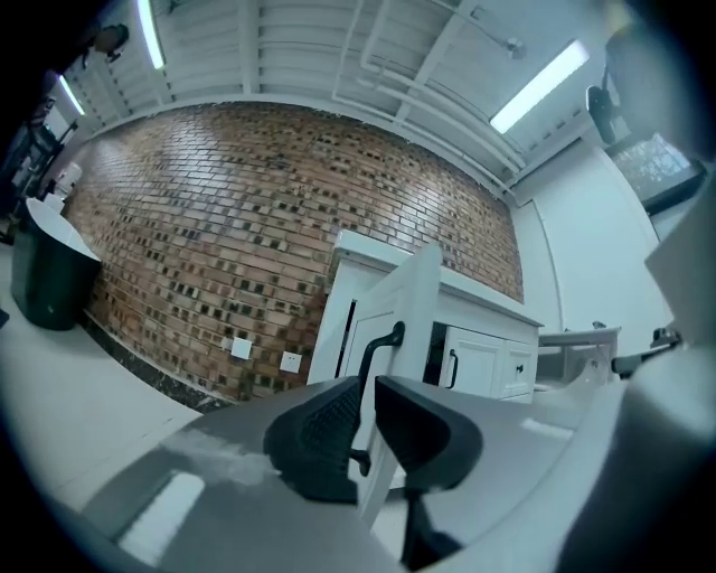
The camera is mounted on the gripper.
**How far from the camera would you say the surface at 233,228 is?**
About 0.760 m.

**Would you say the surface at 422,182 or the surface at 369,287 is farther from the camera?**
The surface at 422,182.

**In three-dimensional space, how far apart are the surface at 233,228 and the surface at 507,234?**
About 2.308 m.

**camera to the surface at 350,205 distance pls**
About 0.966 m.

**camera to the surface at 459,208 distance pls**
About 1.228 m.

